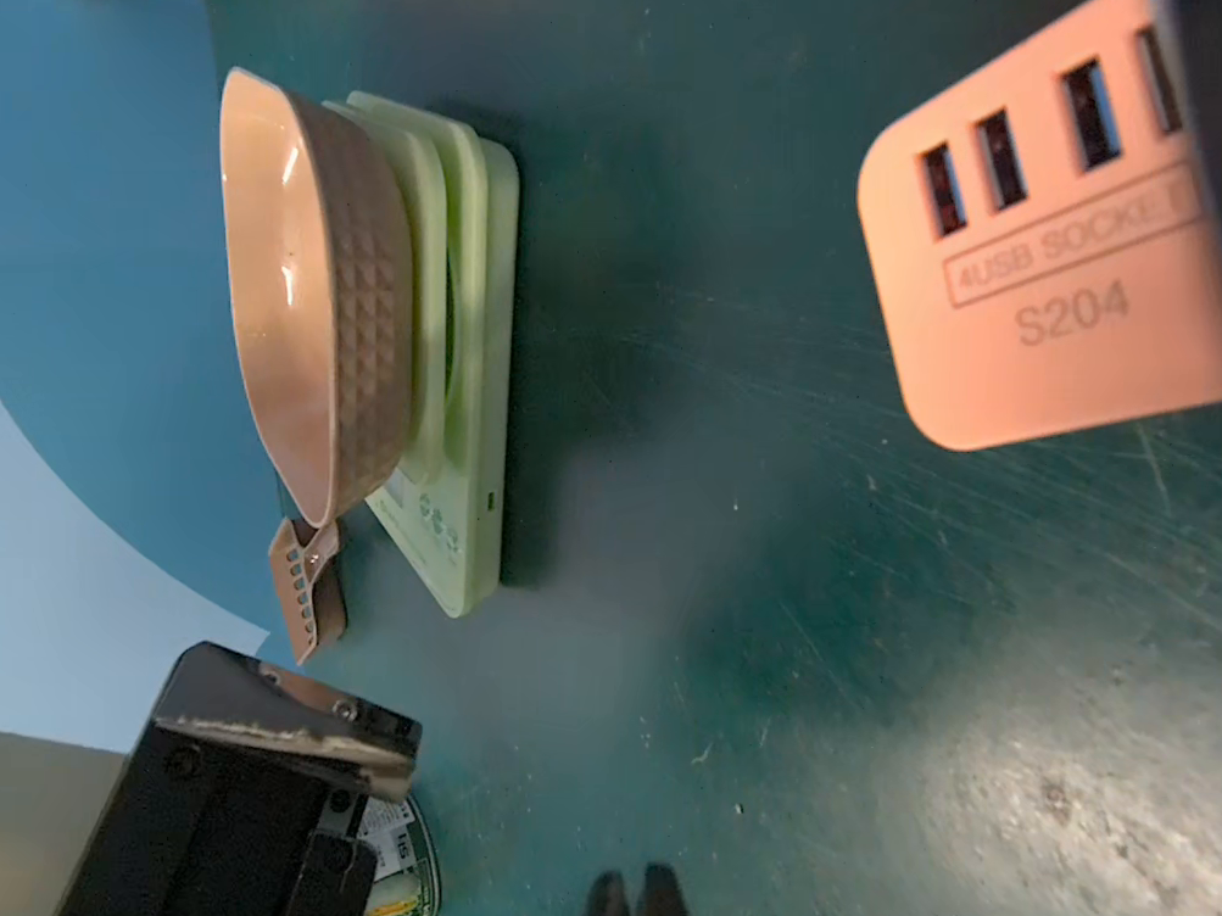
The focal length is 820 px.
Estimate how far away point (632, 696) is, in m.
0.266
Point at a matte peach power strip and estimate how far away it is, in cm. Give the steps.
Pixel: (1043, 244)
Edges: (989, 65), (1091, 425)
Apparent size = √((1091 − 989)² + (425 − 65)²) = 374 px
Actual size ≈ 4.8 cm
Distance from the camera = focal length × actual size ÷ apparent size = 820 × 4.8 ÷ 374 = 10.5 cm
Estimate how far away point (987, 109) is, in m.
0.114
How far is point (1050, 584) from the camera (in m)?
0.147
